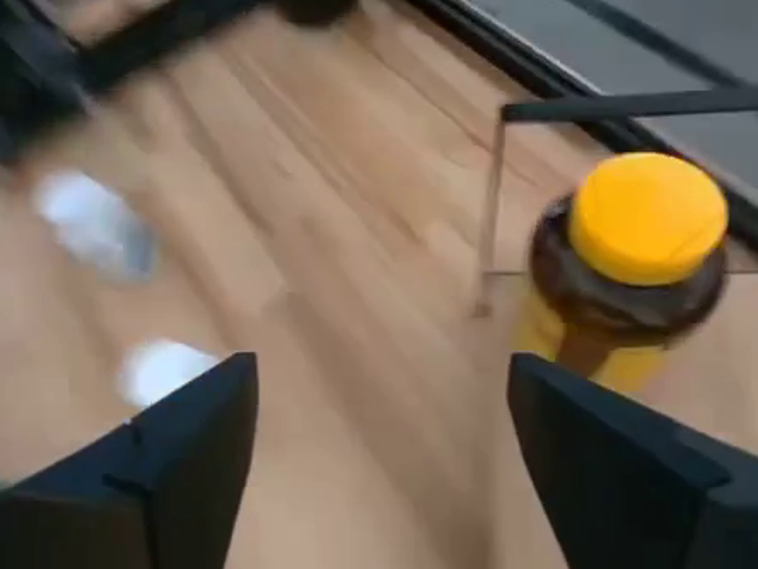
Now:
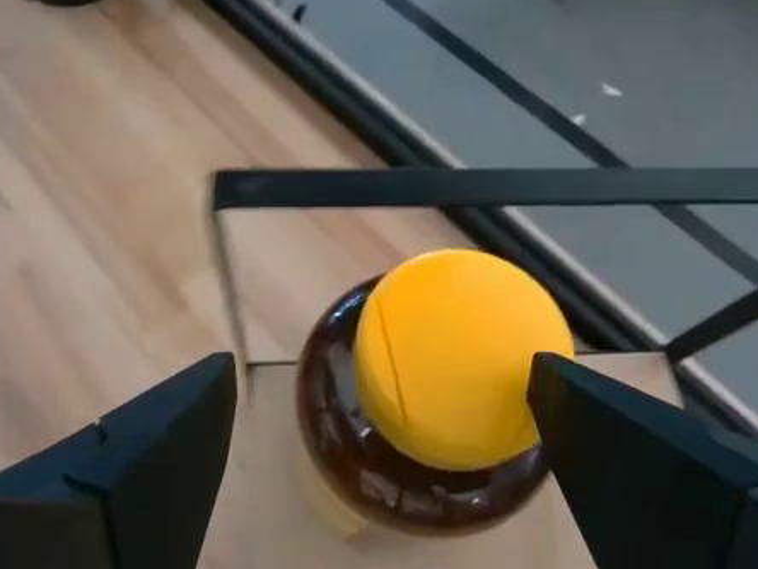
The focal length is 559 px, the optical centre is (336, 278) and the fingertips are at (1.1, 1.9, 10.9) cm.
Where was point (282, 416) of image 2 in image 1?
[511, 310]
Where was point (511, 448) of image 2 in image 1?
[689, 267]
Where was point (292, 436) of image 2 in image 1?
[524, 313]
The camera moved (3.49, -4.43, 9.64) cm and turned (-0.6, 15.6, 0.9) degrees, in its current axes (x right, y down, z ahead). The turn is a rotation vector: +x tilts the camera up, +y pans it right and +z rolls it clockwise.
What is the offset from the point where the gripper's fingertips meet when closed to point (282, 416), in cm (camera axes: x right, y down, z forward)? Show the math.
In image 1: (511, 310)
Lens distortion: small
Corrected for the turn = (511, 310) rotated by (0.6, -15.6, -0.9) degrees = (354, 301)
Disparity in y = 301 - 416 = -115 px
Pixels from centre = 301 - 278 = 23 px
Depth = (focal length × move down - pixels from centre × move ahead) / disparity = (559 × (-4.43) - 23 × 9.64) / (-115) = (-2476.37 - 221.72) / (-115) = -2698.09 / (-115) = 23.5 cm
Right of the camera = (x - centre x) × depth / focal length = (282 - 336) × 23.5 / 559 = -2.3 cm
Down from the camera = (y - centre y) × depth / focal length = (416 - 278) × 23.5 / 559 = 5.8 cm
From the fingertips = (right, down, depth) - fingertips = (-2.3, 5.8, 23.5) - (1.1, 1.9, 10.9) = (-3.4, 3.9, 12.6) cm
Between the fingers? no
